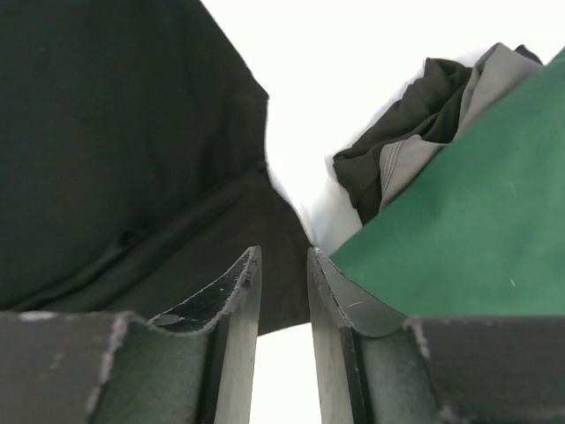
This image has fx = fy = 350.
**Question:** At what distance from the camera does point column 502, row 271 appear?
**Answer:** Maybe 7.6in.

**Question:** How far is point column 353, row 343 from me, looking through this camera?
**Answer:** Maybe 1.9in.

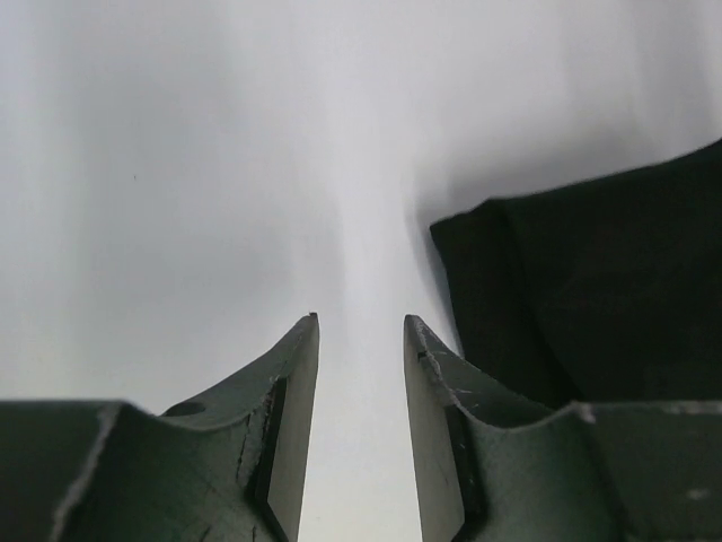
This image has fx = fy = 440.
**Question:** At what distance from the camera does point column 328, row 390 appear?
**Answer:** Maybe 8.3in.

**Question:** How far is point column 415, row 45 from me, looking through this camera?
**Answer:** Maybe 8.8in.

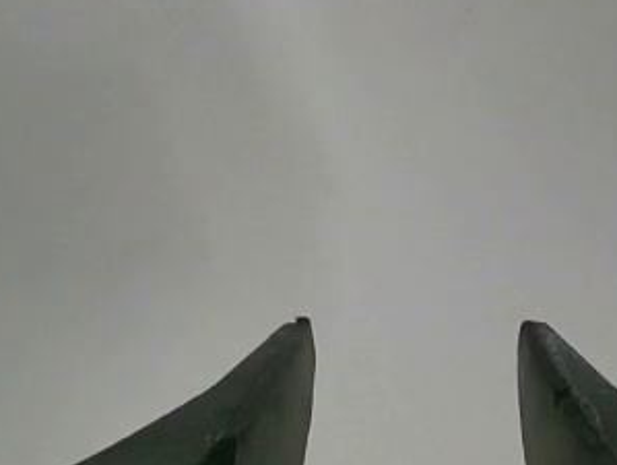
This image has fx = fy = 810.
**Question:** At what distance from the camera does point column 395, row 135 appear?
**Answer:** Maybe 9.6in.

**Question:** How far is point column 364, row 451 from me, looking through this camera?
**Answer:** Maybe 10.2in.

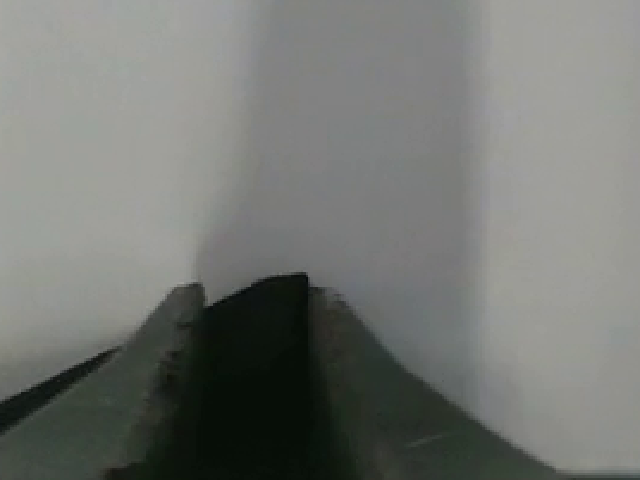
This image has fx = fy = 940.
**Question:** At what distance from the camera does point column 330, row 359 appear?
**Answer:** Maybe 4.4in.

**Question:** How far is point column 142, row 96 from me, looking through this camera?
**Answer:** Maybe 6.0in.

